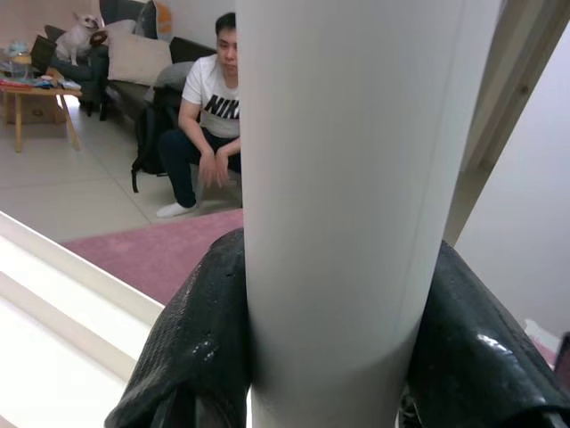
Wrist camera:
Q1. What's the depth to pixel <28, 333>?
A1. 30.6cm.

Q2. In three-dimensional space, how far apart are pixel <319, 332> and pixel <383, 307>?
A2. 1.1cm.

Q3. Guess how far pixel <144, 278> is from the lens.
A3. 41.6cm.

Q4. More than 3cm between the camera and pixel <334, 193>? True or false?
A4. True.

